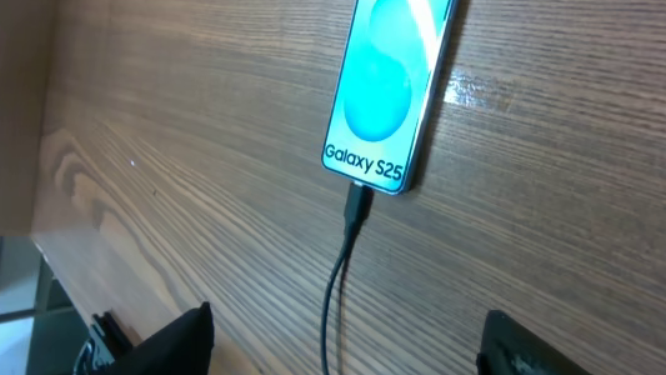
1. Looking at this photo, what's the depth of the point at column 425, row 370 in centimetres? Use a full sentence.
Looking through the camera, the point at column 425, row 370 is about 22.8 centimeters away.
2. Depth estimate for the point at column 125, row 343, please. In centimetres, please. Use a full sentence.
The point at column 125, row 343 is at a depth of 47.9 centimeters.
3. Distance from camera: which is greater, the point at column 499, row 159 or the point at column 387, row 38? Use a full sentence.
Out of the point at column 499, row 159 and the point at column 387, row 38, the one further from the camera is the point at column 387, row 38.
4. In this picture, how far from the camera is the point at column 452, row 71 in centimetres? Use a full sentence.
The point at column 452, row 71 appears at a camera distance of 21.8 centimeters.
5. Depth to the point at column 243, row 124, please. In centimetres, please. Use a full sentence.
Seen from the camera, the point at column 243, row 124 lies at a depth of 34.3 centimeters.
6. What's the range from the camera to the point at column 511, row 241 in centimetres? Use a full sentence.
In this image, the depth of the point at column 511, row 241 is roughly 19.7 centimeters.
